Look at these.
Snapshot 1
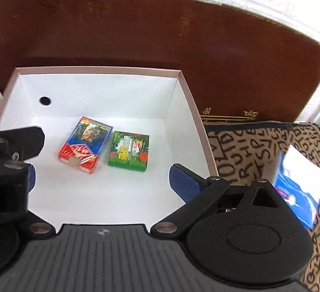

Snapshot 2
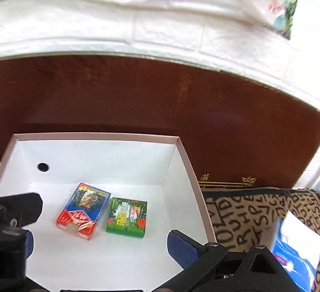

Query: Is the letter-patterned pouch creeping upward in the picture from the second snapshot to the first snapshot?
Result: Yes.
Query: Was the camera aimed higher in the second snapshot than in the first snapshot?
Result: Yes.
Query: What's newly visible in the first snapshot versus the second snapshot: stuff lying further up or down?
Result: Down.
